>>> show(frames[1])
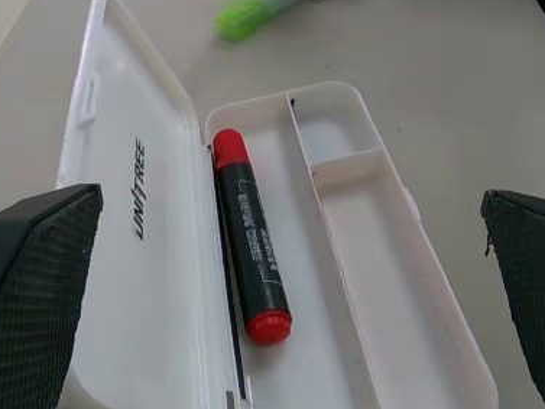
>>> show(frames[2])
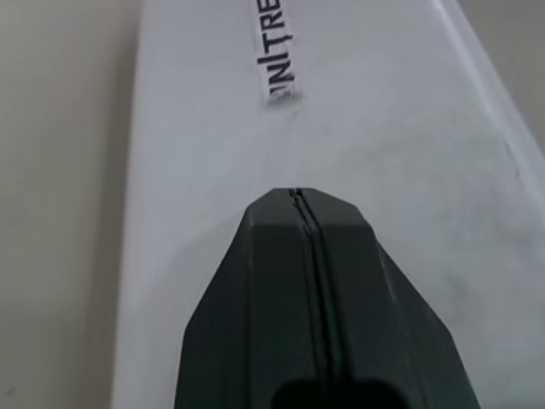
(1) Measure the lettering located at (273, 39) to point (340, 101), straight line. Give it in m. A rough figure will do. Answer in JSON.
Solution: {"estimate_m": 0.03}
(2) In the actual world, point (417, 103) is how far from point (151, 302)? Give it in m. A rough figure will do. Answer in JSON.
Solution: {"estimate_m": 0.06}
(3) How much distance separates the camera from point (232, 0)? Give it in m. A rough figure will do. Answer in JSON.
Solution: {"estimate_m": 0.14}
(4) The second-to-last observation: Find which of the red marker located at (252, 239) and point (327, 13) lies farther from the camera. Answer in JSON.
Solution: {"estimate": "point (327, 13)"}
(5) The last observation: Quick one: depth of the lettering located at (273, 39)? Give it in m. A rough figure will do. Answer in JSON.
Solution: {"estimate_m": 0.13}
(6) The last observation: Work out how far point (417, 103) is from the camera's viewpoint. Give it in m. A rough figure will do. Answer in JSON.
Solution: {"estimate_m": 0.11}
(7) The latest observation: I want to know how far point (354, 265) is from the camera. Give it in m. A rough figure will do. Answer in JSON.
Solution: {"estimate_m": 0.07}
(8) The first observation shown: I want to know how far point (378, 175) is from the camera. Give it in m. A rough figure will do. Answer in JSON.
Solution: {"estimate_m": 0.26}
